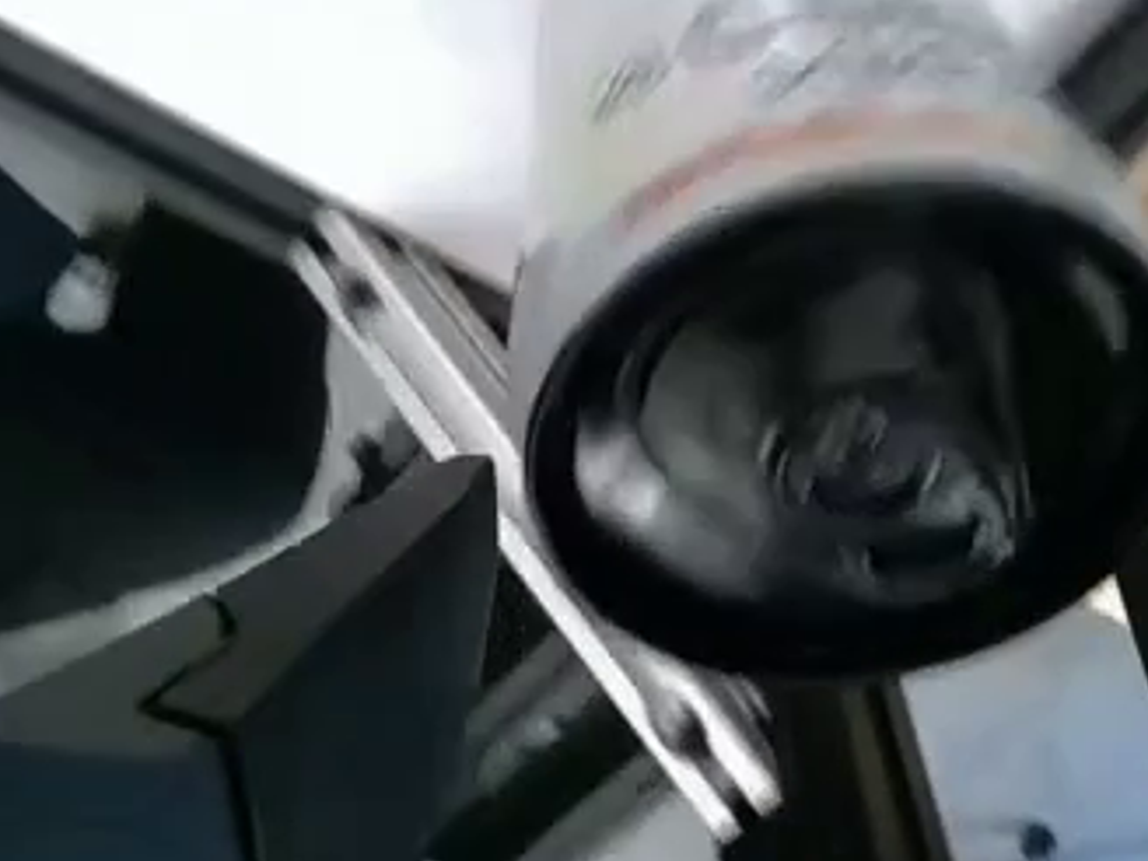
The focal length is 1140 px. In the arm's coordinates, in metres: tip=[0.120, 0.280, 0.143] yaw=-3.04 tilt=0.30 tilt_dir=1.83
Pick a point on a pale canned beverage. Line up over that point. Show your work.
Pale canned beverage: at (852, 355)
Where the gripper would land: (814, 509)
Error right in the image ≈ 0.001 m
Error up in the image ≈ 0.021 m
Image right, in the arm's axes = (cos(yaw), sin(yaw)) = (cos(-3.04), sin(-3.04)) = (-0.995, -0.101)
Image up, in the arm's axes = (-sin(yaw), cos(yaw)) = (0.101, -0.995)
Move = error right * image right + error up * image up = 0.001 * (-0.995, -0.101) + 0.021 * (0.101, -0.995) = (0.001, -0.021) m
New position = tip + move = (0.120, 0.280) + (0.001, -0.021) = (0.121, 0.259) m
Distance to move = sqrt(0.001^2 + (-0.021)^2) = 0.021 m
Already lined up (within 0.02 m)? 0.021 >= 0.02, so no
